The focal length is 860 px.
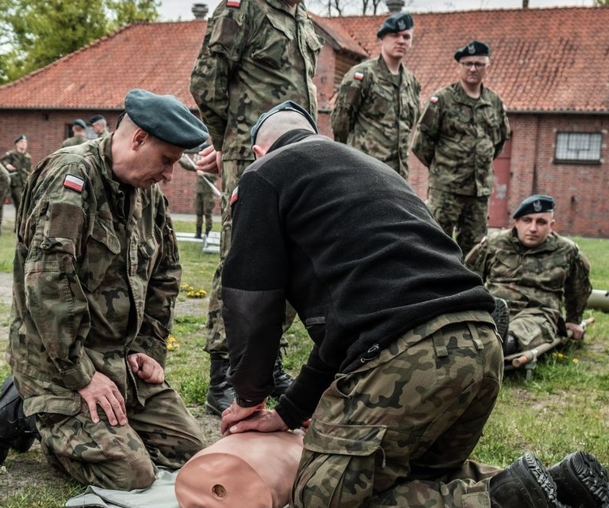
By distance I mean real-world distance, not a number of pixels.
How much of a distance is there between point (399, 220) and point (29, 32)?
45.8 m

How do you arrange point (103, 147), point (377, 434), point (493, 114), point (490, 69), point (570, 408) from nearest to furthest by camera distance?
point (377, 434)
point (103, 147)
point (570, 408)
point (493, 114)
point (490, 69)

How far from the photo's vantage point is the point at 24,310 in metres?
3.74

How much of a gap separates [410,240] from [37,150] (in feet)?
108

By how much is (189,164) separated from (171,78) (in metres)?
22.0

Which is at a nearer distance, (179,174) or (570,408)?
(570,408)

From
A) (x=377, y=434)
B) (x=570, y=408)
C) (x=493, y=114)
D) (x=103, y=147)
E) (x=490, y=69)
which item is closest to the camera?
(x=377, y=434)

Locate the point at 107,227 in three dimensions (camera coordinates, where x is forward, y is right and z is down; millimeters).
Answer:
(3795, -861, -115)

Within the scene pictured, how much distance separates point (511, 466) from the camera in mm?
3097

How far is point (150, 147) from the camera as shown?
3703mm

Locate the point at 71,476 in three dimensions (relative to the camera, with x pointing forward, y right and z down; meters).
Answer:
(3.81, -1.02, 0.97)

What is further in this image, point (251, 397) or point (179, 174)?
point (179, 174)

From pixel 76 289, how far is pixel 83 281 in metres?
0.18

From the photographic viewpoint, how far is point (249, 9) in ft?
17.5

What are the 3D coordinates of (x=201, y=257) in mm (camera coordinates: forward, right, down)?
(13707, -1634, 55)

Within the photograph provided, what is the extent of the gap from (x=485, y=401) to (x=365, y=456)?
523 millimetres

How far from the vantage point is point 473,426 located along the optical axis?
3253 millimetres

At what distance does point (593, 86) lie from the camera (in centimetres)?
2745

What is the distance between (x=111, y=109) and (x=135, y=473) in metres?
30.0

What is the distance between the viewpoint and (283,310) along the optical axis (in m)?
3.22

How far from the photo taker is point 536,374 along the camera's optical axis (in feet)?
20.7

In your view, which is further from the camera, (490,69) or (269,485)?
(490,69)

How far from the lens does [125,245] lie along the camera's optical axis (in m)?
3.92
